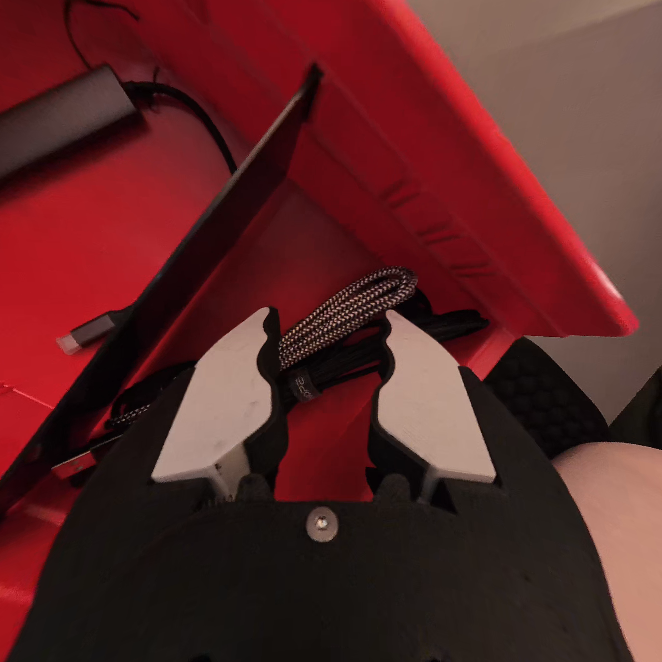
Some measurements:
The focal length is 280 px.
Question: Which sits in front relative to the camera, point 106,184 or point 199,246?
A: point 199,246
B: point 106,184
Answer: A

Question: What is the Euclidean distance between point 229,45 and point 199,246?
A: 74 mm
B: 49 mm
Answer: A

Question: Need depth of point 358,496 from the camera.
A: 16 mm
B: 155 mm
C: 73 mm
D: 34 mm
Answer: B

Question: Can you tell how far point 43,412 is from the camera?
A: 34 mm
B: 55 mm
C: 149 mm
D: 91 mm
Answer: C

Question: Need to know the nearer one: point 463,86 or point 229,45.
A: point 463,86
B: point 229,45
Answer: A

